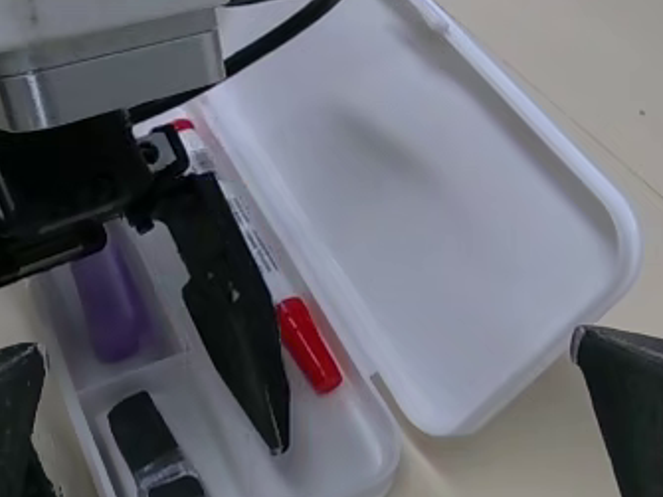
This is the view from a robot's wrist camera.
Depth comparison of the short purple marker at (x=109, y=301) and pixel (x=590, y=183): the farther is the short purple marker at (x=109, y=301).
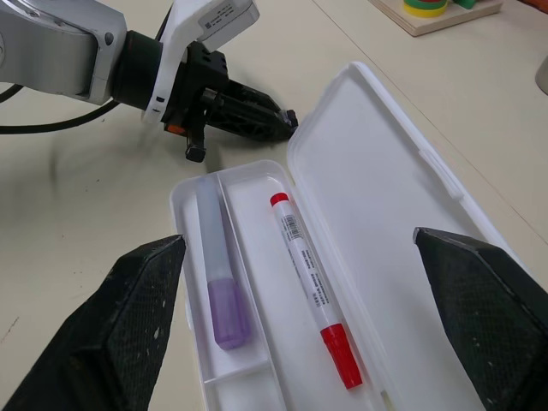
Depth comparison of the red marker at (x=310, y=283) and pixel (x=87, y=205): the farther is pixel (x=87, y=205).
